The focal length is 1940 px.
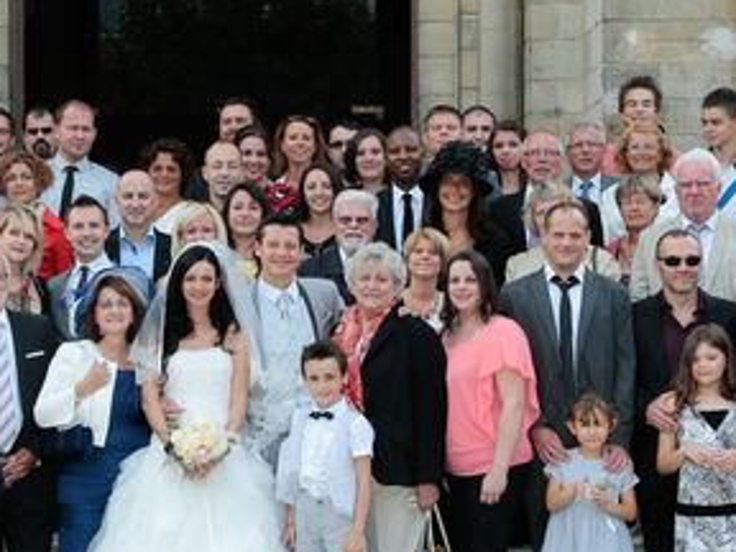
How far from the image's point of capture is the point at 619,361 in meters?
8.32

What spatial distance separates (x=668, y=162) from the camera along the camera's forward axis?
9712 mm

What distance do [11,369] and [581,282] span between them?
2473 mm

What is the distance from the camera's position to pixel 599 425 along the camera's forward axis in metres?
8.07

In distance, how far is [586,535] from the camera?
8.15m

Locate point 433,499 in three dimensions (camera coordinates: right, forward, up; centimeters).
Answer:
(27, 817, -94)

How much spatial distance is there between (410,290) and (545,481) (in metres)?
1.02

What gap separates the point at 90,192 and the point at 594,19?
4.33m

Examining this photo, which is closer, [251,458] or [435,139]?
[251,458]

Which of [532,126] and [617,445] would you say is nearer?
[617,445]

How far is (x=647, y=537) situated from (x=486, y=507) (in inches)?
28.0

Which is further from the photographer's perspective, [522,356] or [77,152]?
[77,152]

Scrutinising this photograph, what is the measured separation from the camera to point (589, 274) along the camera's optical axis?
842 cm

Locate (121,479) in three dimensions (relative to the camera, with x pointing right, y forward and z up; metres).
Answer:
(-1.05, 8.16, -0.86)

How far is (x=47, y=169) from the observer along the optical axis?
976 cm

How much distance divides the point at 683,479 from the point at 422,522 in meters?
1.11

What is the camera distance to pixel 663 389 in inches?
331

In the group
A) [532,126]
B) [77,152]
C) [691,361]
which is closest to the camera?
[691,361]

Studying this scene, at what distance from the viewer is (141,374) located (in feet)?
26.9

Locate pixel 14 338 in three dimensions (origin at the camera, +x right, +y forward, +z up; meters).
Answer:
(-1.52, 8.23, -0.27)

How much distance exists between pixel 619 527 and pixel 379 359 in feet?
4.03

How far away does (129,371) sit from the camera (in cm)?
829

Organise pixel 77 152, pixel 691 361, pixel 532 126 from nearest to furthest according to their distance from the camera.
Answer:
pixel 691 361 < pixel 77 152 < pixel 532 126
